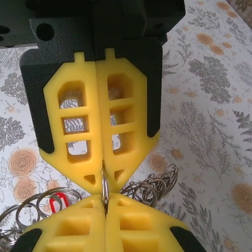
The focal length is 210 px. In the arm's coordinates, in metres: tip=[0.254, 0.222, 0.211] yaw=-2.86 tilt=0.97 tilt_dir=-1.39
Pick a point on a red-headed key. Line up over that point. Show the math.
Red-headed key: pixel (56, 204)
Spot straight below the gripper: (83, 229)
Gap right in the picture ≈ -0.037 m
Gap up in the picture ≈ 0.031 m
Picture right, in the arm's axes = (cos(yaw), sin(yaw)) = (cos(-2.86), sin(-2.86)) = (-0.961, -0.278)
Picture up, in the arm's axes = (-sin(yaw), cos(yaw)) = (0.278, -0.961)
Move = gap right × picture right + gap up × picture up = -0.037 × (-0.961, -0.278) + 0.031 × (0.278, -0.961) = (0.044, -0.020) m
New position = tip + move = (0.254, 0.222) + (0.044, -0.020) = (0.298, 0.202) m
Length of the move = √(0.044² + (-0.020)²) = 0.048 m
Lined up already (within 0.02 m)? 0.048 ≥ 0.02, so no
